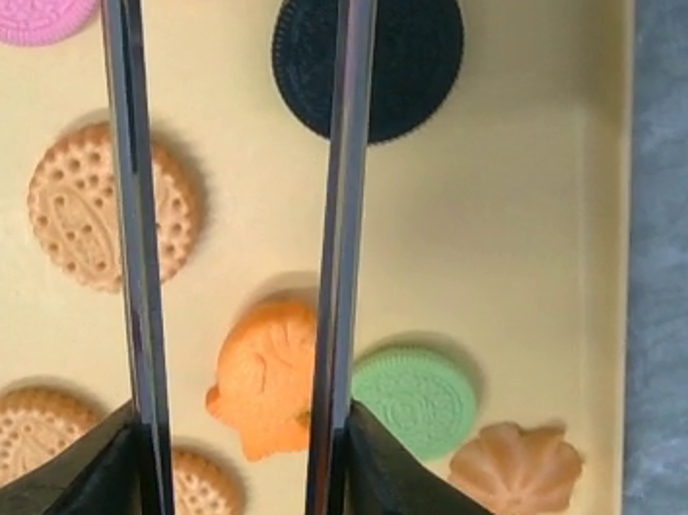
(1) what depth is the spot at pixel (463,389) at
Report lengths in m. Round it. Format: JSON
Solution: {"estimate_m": 0.24}
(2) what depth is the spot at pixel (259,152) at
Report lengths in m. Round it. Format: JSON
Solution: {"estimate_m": 0.21}
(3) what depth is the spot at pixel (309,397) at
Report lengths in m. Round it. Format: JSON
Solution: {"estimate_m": 0.23}
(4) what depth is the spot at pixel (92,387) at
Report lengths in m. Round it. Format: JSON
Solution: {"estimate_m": 0.25}
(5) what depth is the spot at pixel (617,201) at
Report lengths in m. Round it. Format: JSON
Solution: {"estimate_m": 0.21}
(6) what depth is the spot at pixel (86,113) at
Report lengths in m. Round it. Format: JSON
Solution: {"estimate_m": 0.21}
